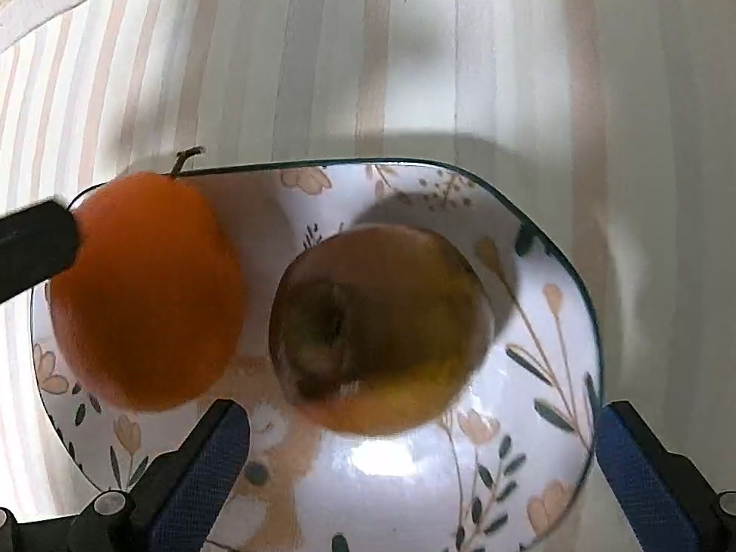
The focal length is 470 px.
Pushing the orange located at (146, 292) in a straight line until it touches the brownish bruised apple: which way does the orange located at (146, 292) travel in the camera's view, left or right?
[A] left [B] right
B
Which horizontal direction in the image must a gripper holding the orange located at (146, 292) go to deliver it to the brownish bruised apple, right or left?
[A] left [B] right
B
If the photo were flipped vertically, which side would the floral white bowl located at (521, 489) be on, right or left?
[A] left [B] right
B
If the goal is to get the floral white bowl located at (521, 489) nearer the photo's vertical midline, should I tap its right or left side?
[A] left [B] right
B
